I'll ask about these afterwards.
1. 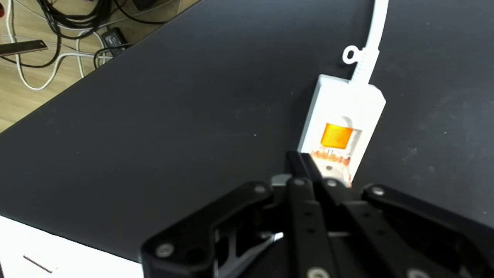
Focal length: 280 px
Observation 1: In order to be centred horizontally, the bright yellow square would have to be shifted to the left.
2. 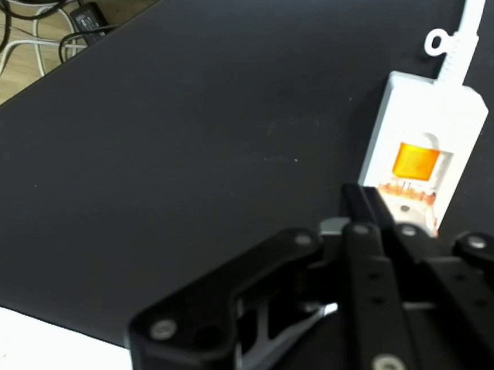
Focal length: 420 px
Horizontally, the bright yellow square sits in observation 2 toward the right.
